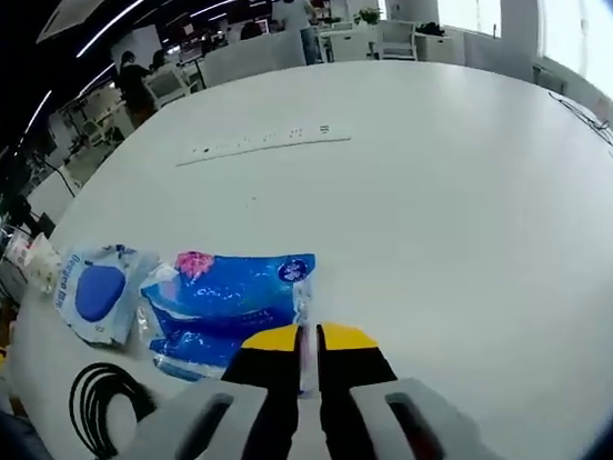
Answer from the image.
Q: How far away from the viewer does the surface at [310, 157] sit? No need to be exact. Answer in a sentence.
A: From the viewpoint of this photo, the surface at [310, 157] is 291 mm away.
Q: What's the camera's distance to the long white power strip? No need to be exact. Answer in a sentence. (Use "skip" if it's out of view.)
A: Relative to the camera, the long white power strip sits at a depth of 336 mm.
Q: Find a small blue packet and give the pixel. (Use "skip" if it's out of view.)
A: [231, 310]
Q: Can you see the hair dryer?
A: No.
